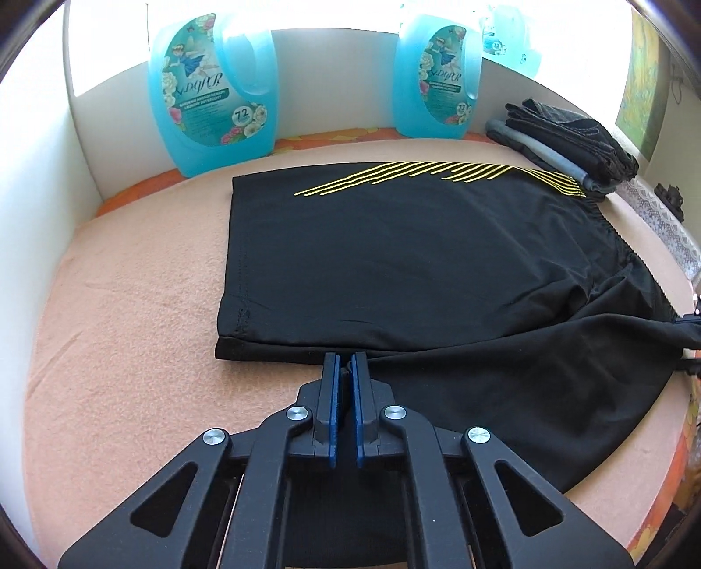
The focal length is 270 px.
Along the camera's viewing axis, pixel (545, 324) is 128 millimetres out.
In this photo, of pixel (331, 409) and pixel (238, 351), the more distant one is pixel (238, 351).
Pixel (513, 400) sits 108 millimetres from the camera.
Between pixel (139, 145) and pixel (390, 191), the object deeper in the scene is pixel (139, 145).
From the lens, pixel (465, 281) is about 159 millimetres away.
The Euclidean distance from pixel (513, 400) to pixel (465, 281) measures 80 millimetres.
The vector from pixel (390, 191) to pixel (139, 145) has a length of 367 millimetres.
